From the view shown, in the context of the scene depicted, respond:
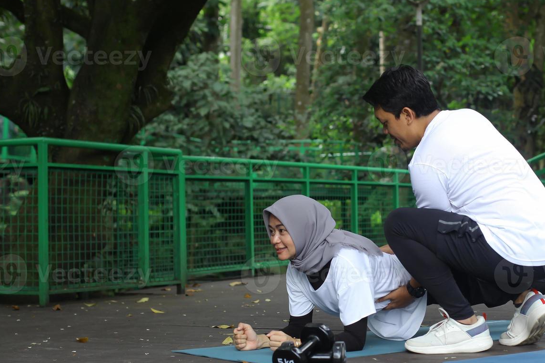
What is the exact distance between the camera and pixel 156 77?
31.1 ft

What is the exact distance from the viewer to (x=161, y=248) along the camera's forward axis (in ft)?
29.1

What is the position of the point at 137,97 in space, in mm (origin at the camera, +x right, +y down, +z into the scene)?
(-1589, -996, 9357)

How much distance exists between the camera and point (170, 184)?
29.6 ft

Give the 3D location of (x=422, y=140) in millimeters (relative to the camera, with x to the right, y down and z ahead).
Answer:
(863, -239, 4517)

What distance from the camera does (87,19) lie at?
9.76m

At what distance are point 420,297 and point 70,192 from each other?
14.3ft

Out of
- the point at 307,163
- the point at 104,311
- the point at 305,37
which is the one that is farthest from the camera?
the point at 305,37

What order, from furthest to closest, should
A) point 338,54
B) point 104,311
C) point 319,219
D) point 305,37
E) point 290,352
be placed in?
point 305,37 > point 338,54 > point 104,311 > point 319,219 > point 290,352

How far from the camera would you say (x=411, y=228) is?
443 centimetres

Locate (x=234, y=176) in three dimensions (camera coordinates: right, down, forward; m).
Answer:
(-0.49, -0.06, 10.28)

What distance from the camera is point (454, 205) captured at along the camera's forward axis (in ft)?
14.8

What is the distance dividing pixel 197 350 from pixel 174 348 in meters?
0.25

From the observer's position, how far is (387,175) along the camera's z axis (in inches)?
540

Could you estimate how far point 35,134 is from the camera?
8948 mm

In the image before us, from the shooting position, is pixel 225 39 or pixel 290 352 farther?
pixel 225 39

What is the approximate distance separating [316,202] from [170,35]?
17.3ft

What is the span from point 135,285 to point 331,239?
441cm

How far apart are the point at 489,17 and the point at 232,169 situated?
39.9ft

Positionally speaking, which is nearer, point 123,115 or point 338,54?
point 123,115

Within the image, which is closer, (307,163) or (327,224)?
(327,224)

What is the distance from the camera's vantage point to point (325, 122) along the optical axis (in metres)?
19.5

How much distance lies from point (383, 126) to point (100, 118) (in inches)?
188
